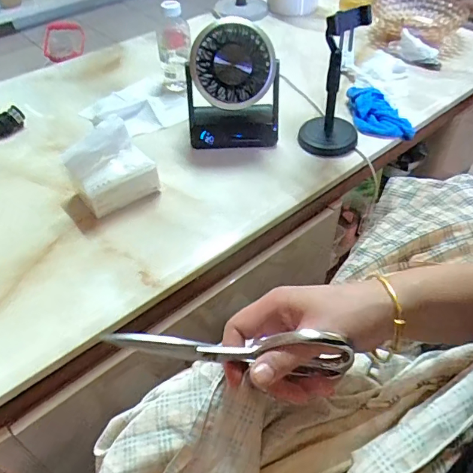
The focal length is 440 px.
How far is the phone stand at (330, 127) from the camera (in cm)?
74.7
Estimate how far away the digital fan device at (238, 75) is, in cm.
77.6
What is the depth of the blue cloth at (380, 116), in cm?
87.6
